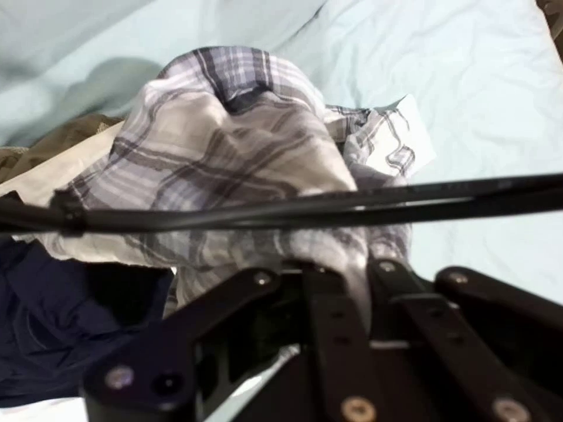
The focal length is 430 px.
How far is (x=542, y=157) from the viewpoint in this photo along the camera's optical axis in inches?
30.83

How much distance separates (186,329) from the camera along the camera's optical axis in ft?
0.326

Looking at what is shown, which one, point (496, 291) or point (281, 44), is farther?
point (281, 44)

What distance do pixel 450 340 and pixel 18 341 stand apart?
1.342 ft

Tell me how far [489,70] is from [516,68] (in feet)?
0.194

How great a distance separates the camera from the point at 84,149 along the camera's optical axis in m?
0.482

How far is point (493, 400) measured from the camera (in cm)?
7.4

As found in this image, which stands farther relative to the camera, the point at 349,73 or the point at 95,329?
the point at 349,73

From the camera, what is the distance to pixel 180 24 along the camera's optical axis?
0.535m

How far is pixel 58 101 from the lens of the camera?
1.607 ft

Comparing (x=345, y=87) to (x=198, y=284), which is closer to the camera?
(x=198, y=284)

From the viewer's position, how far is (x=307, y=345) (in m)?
0.090

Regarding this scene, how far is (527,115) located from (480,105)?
0.349 feet

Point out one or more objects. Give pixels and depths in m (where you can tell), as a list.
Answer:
- brown cloth [65,140]: 0.489 m
- dark navy cloth [41,328]: 0.378 m
- black cable [229,217]

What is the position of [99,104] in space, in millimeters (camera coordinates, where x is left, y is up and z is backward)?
(221, 129, -508)

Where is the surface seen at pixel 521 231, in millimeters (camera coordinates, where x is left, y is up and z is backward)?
(-418, -36, -781)

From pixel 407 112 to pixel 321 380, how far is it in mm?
651

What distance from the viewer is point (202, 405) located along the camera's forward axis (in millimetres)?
91
